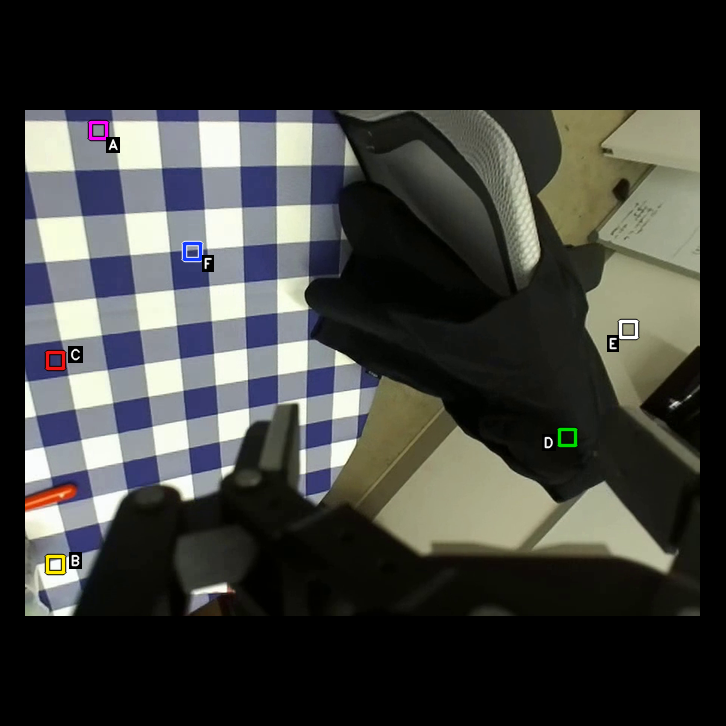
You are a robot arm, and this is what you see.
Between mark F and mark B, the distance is 46.9 cm.
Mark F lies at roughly 62.4 cm from the camera.
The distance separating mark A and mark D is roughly 52.0 cm.
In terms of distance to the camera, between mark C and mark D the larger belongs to mark C.
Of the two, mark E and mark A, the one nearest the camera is mark A.
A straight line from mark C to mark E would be 179.3 cm long.
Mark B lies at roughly 72.7 cm from the camera.
